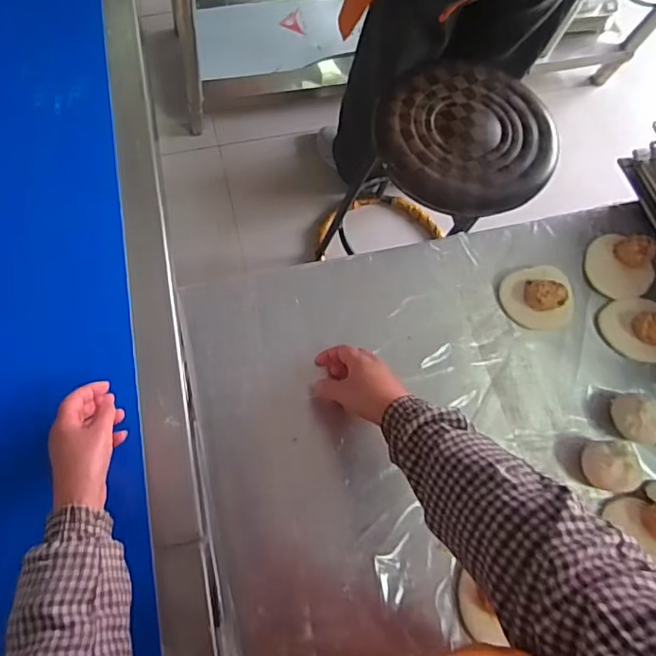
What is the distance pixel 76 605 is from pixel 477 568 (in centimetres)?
29.9

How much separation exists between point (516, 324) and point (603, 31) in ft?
4.87

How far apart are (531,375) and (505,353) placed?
38 millimetres

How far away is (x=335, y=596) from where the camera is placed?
24.77 inches

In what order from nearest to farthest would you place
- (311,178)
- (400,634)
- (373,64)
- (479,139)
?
1. (400,634)
2. (479,139)
3. (373,64)
4. (311,178)

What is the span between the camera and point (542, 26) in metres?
1.01

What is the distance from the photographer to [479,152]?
97.0cm

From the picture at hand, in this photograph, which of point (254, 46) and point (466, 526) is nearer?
point (466, 526)

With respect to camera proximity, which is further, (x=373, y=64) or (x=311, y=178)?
(x=311, y=178)

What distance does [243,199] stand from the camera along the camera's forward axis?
1.53 m

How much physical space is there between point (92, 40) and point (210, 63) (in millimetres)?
917

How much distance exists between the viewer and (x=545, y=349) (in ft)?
2.44

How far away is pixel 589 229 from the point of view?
0.79m

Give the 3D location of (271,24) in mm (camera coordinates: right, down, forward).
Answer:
(-177, -980, 1571)

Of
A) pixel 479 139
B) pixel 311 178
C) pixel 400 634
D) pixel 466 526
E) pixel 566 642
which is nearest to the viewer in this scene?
pixel 566 642

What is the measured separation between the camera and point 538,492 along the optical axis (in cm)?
45.4

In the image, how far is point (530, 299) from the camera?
0.73 m

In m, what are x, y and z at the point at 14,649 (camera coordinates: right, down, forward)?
(-0.227, 0.226, 0.392)

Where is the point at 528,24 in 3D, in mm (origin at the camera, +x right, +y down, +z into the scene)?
(388, -607, 1058)

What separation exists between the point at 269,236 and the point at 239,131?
1.228ft

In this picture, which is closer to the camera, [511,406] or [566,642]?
[566,642]

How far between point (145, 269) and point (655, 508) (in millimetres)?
614

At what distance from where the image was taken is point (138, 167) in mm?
667
